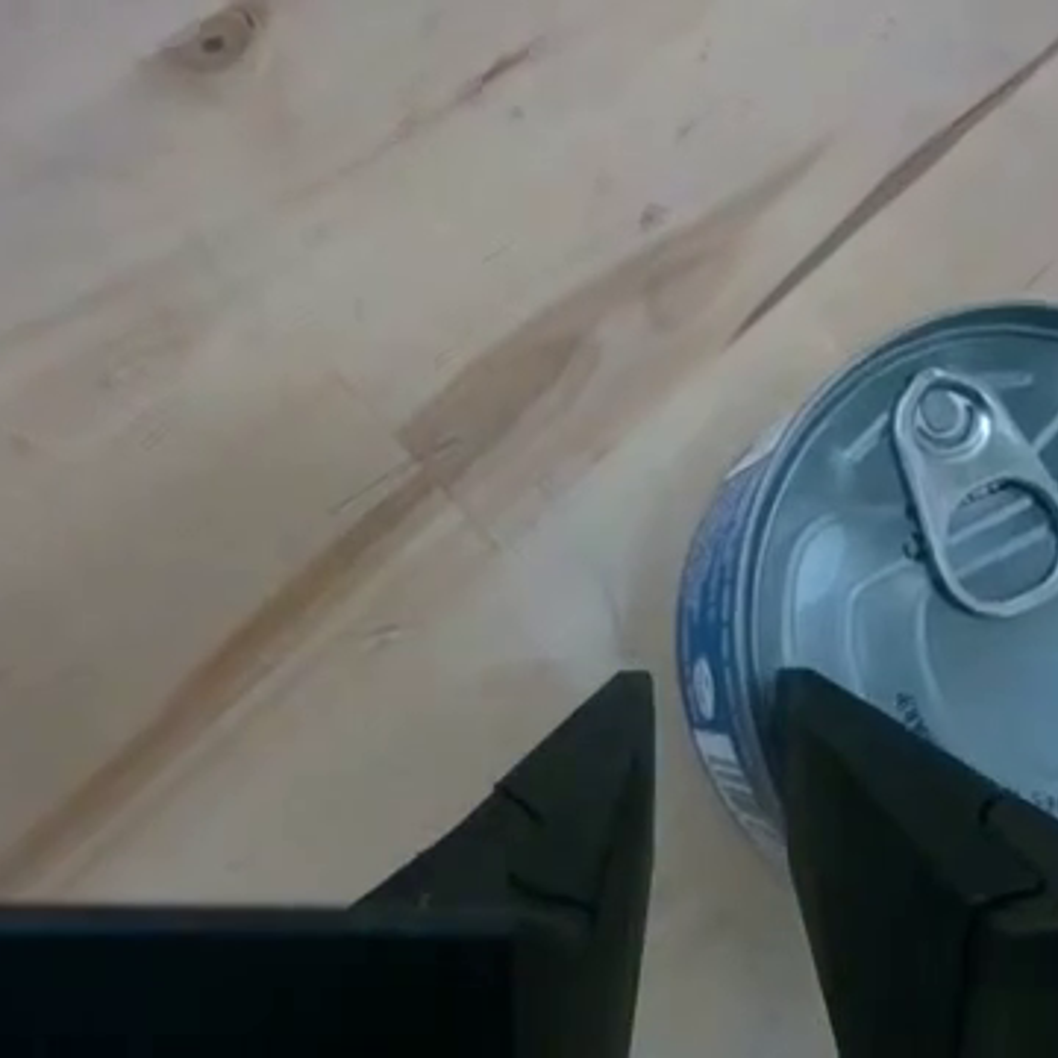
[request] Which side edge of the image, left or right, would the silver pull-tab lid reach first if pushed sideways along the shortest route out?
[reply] right
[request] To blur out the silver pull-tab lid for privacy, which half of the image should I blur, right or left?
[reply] right
